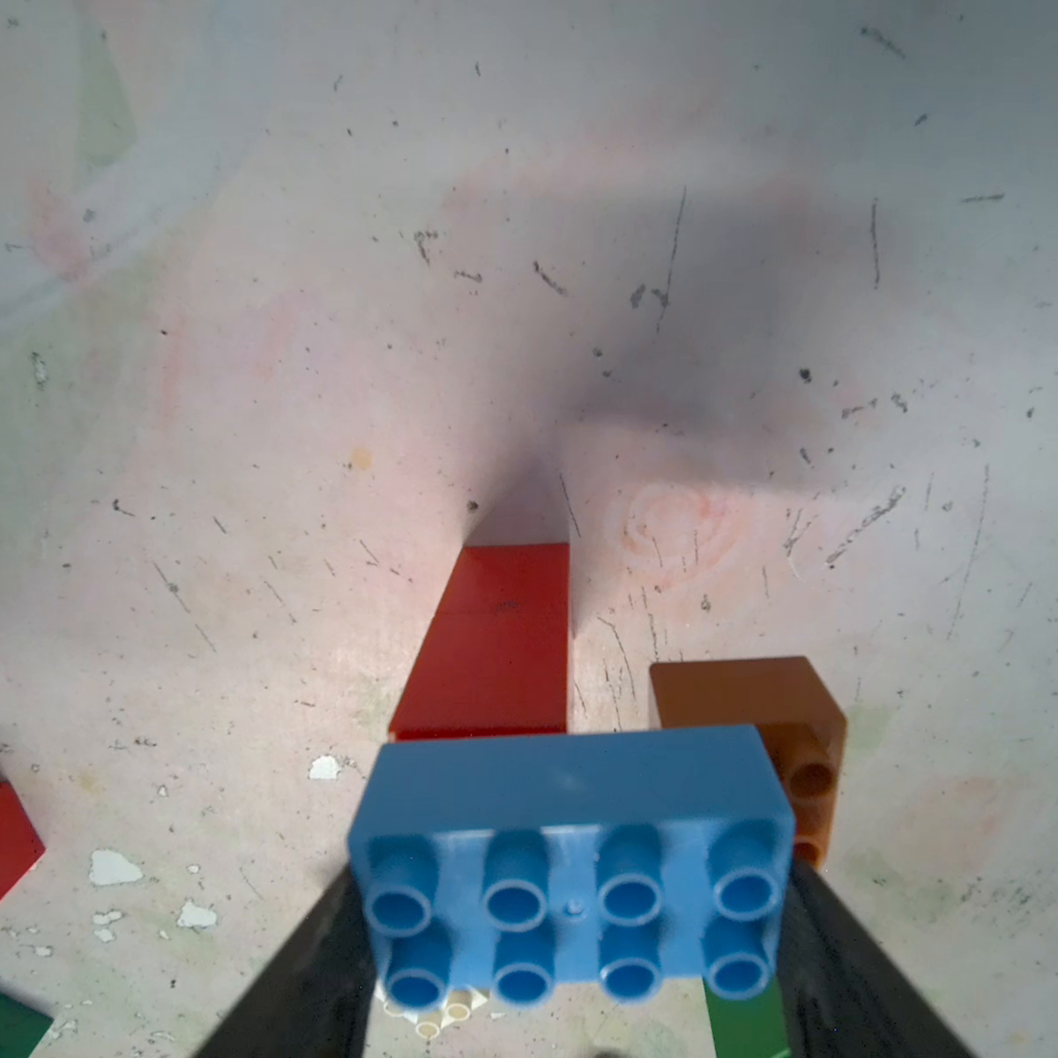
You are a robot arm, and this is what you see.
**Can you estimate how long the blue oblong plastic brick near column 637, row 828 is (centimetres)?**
5.9

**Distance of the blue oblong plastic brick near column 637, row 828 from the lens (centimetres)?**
8.0

